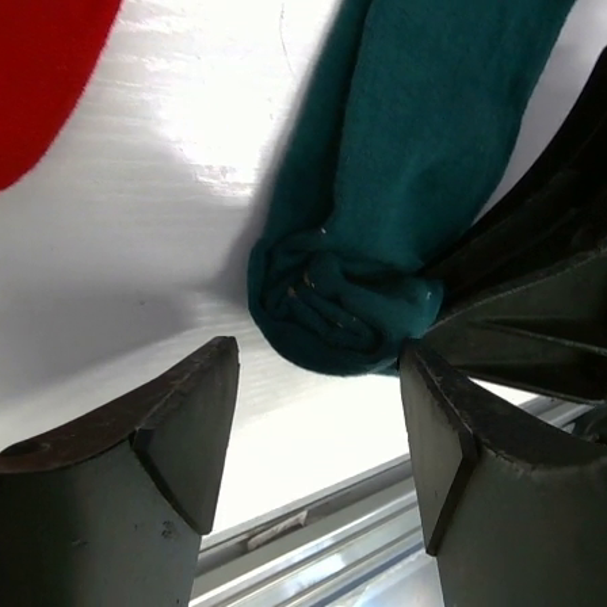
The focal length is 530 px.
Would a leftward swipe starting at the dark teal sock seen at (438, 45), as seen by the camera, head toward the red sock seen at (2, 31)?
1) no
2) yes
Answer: 2
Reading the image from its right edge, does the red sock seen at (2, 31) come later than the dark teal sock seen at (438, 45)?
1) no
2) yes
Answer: 2
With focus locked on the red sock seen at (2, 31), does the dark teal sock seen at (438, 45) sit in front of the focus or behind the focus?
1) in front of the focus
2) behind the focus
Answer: 2
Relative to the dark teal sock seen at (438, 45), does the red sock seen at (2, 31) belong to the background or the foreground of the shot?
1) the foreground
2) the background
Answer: 1
